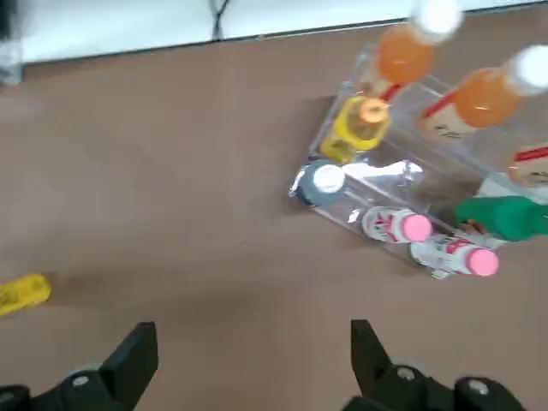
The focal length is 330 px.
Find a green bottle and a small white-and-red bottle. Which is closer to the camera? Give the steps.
Green bottle: pixel (512, 217), depth ≈ 44.5 cm
Small white-and-red bottle: pixel (389, 224), depth ≈ 52.5 cm
Comparison: 44.5 < 52.5
Closer to the camera: green bottle
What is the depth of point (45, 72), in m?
0.689
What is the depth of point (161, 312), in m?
0.678
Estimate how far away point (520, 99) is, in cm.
31.9
